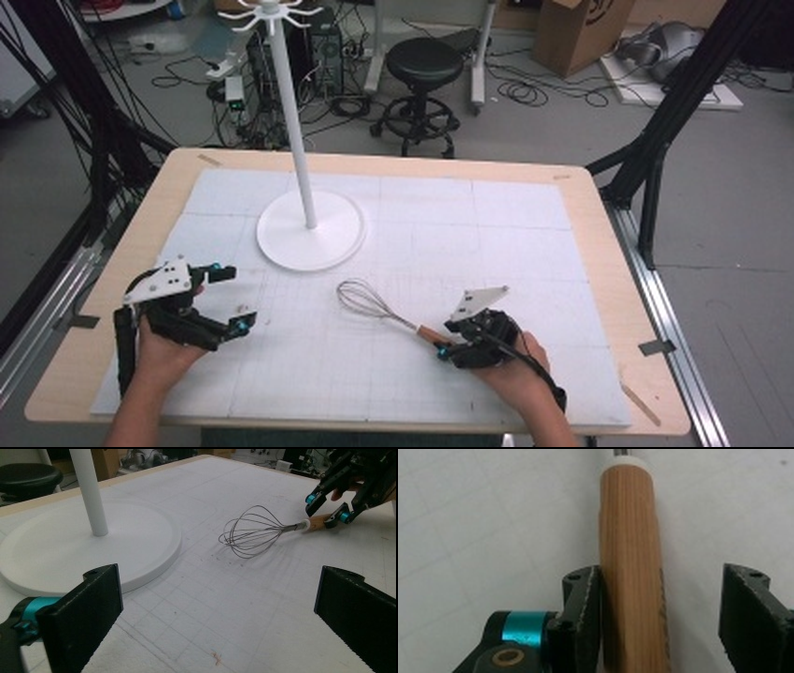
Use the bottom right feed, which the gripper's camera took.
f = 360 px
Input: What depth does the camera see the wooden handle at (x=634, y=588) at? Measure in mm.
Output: Approximately 82 mm
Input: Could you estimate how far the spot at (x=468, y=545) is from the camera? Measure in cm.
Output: Approximately 12.7 cm
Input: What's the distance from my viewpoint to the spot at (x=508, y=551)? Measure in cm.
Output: Approximately 12.5 cm
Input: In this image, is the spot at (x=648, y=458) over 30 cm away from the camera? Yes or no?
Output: No
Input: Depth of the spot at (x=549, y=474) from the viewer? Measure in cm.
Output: Approximately 13.6 cm
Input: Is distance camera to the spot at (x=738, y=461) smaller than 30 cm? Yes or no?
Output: Yes
